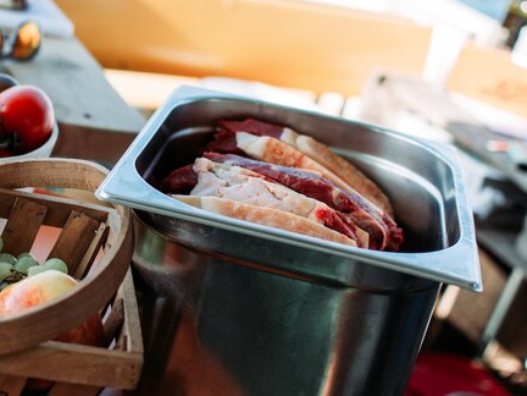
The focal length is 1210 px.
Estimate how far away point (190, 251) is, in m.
0.863
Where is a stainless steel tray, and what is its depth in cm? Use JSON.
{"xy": [356, 142], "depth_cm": 115.5}
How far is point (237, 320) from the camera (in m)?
0.861
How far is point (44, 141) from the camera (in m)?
1.096
